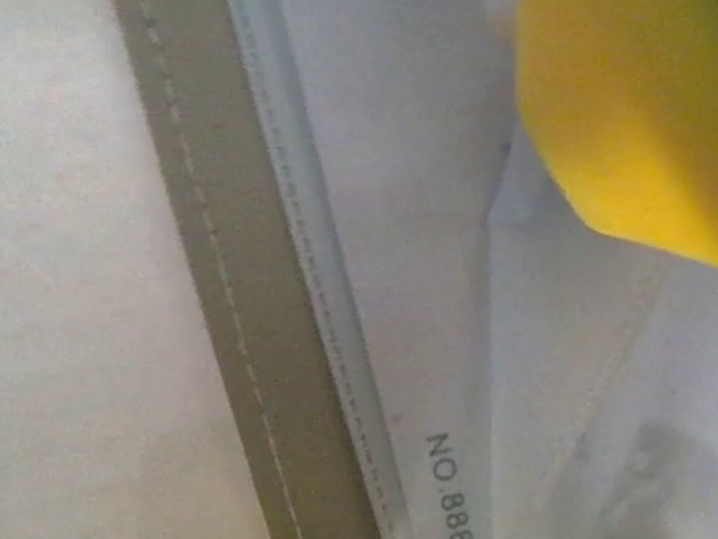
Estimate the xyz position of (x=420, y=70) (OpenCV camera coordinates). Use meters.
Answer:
(0.008, -0.024, 0.096)

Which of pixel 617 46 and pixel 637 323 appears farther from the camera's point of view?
pixel 637 323

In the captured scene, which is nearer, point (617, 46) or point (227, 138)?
point (617, 46)

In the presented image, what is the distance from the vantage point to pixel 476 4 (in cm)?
9.6

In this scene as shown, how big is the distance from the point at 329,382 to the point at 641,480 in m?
0.04

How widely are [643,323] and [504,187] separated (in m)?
0.02

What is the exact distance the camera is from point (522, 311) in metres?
0.09

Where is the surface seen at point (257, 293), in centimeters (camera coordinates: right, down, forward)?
(-1.2, 0.3, 9.6)

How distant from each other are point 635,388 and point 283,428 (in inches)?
1.69

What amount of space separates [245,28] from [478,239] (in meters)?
0.04

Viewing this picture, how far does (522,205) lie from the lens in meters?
0.09

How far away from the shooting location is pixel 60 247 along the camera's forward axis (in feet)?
0.32

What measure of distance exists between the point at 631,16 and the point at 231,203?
60 millimetres

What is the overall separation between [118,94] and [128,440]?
0.04m

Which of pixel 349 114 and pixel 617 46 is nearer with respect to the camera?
pixel 617 46

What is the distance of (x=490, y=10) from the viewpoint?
0.10m

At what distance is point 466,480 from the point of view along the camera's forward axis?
9.4cm

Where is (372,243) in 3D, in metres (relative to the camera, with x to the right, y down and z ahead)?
(0.002, -0.003, 0.096)

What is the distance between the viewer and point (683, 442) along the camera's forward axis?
3.54 inches

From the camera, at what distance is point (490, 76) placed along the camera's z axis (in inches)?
3.77

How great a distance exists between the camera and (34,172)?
96 millimetres
